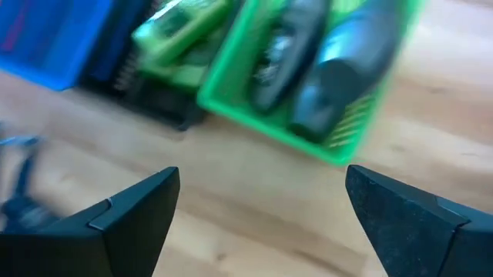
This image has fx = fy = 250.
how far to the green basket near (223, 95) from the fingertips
108 millimetres.
